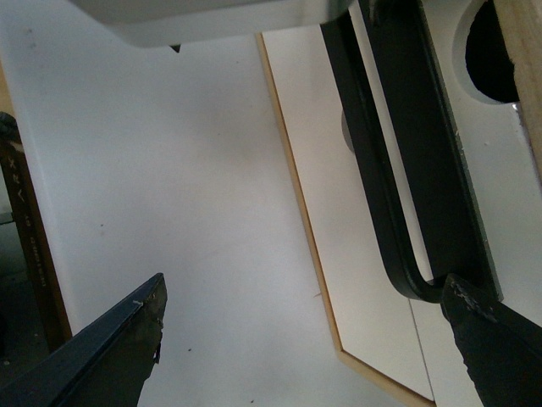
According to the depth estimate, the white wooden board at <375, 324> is 22.3 centimetres from the camera.
